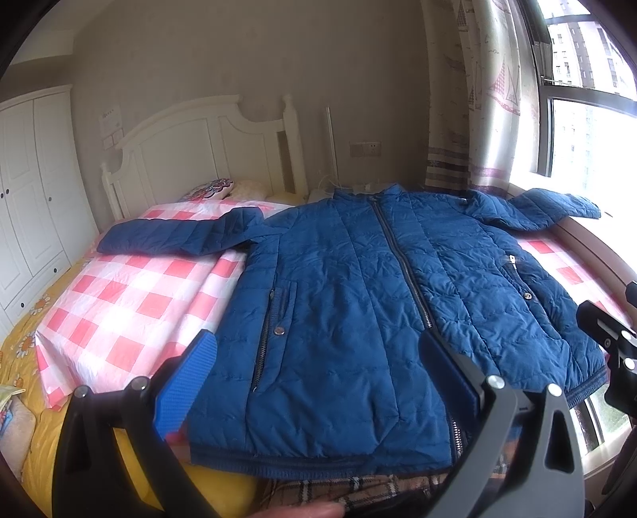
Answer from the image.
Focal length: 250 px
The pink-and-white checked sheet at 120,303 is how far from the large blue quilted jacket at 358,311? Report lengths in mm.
425
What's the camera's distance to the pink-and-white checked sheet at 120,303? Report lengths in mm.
346
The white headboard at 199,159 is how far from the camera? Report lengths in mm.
1262
